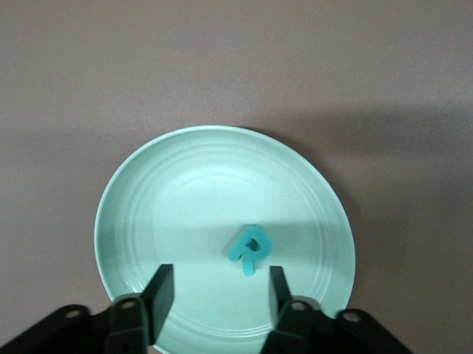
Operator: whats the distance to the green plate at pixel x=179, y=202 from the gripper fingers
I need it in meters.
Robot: 0.091m.
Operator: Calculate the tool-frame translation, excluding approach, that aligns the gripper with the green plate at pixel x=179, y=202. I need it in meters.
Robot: Left: 0.038m, up: 0.038m.
